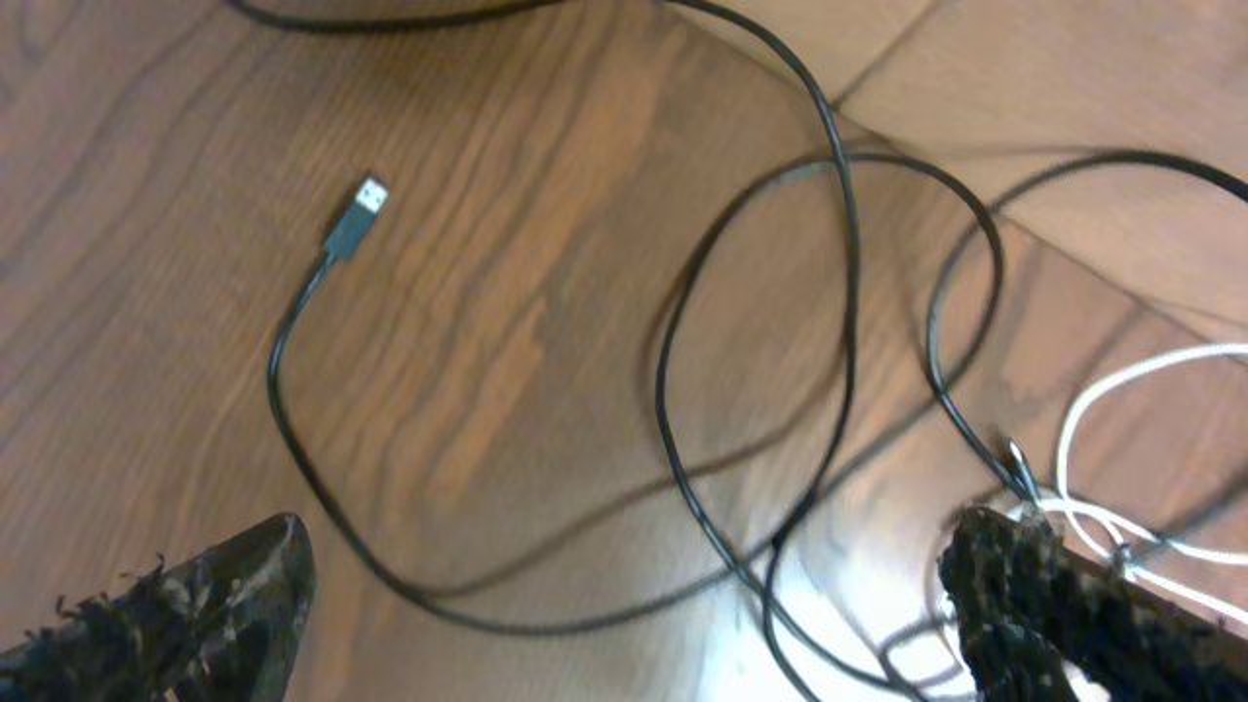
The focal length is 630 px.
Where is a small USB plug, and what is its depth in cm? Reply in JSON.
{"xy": [357, 221], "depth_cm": 30.7}
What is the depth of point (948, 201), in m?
0.318
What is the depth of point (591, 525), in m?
0.313
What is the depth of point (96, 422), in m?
0.309
